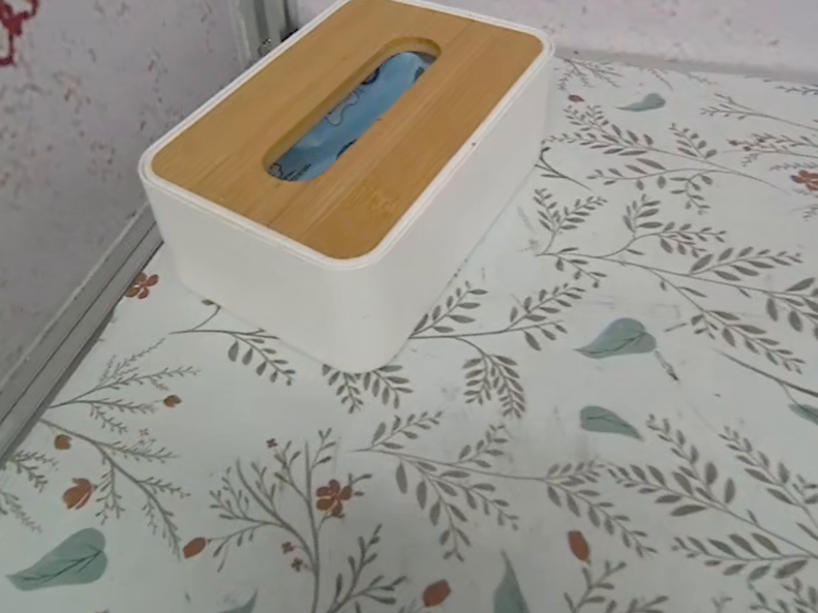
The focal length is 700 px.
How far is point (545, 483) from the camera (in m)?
0.243
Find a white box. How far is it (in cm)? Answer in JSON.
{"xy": [347, 161], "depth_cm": 27.9}
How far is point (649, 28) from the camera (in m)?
0.437
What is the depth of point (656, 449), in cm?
24.7
